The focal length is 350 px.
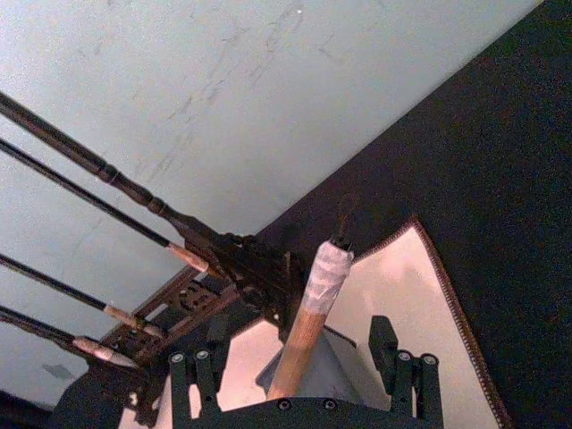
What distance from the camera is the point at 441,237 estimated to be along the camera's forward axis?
257mm

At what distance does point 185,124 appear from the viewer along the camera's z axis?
400 millimetres

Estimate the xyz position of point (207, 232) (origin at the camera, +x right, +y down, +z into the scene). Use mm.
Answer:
(-62, 15, 287)

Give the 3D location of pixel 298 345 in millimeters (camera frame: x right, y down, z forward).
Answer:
(7, 61, 165)

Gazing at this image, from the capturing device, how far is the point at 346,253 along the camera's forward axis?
13.9cm

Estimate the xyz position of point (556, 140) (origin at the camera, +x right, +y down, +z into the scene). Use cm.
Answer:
(17.9, -4.9, 23.0)

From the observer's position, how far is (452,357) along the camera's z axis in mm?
203

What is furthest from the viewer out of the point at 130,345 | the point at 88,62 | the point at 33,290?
the point at 33,290

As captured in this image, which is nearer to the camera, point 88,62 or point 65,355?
point 88,62

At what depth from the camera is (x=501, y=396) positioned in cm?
17.7

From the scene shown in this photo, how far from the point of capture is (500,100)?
0.29m

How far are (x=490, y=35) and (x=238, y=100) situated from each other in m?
0.26

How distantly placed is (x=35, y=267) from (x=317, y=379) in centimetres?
55.9

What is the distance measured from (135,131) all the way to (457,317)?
374 mm

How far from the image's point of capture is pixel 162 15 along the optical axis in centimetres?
32.8

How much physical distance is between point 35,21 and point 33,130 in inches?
7.21

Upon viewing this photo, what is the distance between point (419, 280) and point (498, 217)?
0.217 ft

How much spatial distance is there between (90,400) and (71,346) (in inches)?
14.08

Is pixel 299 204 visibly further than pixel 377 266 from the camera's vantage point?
Yes

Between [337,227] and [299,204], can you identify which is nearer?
[337,227]

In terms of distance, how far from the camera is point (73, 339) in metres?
0.38

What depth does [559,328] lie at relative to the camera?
0.573 ft

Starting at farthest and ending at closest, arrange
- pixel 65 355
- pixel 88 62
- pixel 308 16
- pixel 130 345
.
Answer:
pixel 65 355 → pixel 130 345 → pixel 88 62 → pixel 308 16
